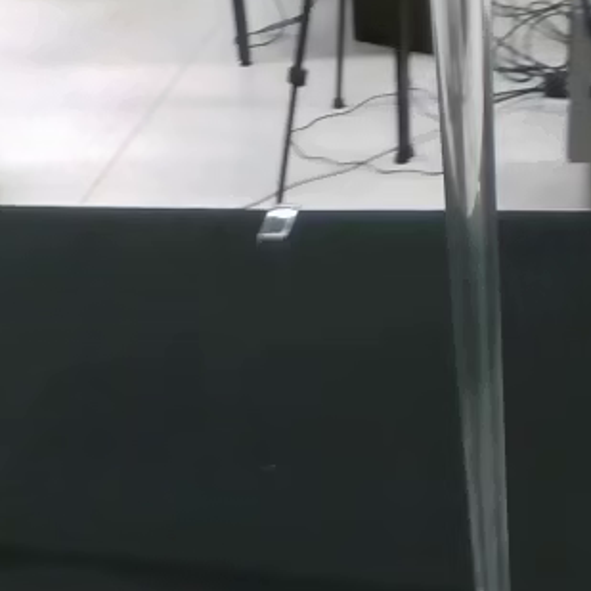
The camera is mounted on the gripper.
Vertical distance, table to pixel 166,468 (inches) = 0.0
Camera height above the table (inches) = 14.7
